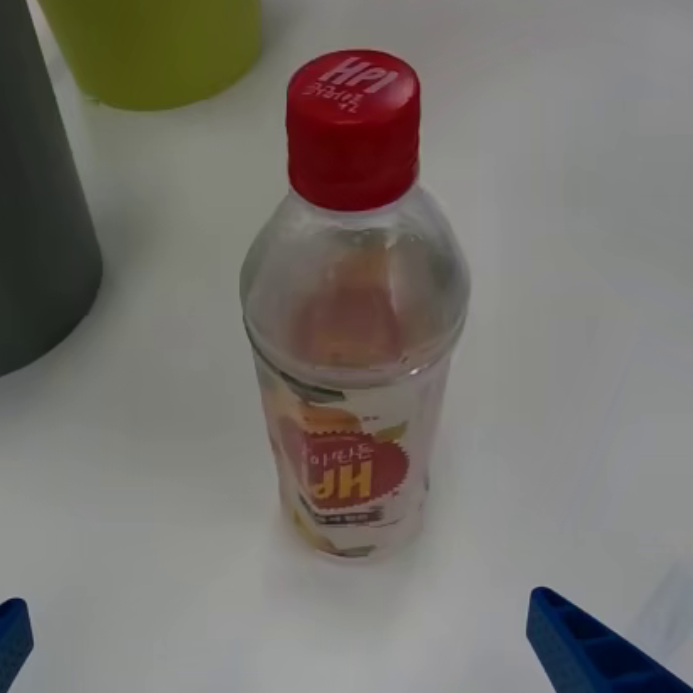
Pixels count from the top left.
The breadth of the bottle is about 0.07 metres.
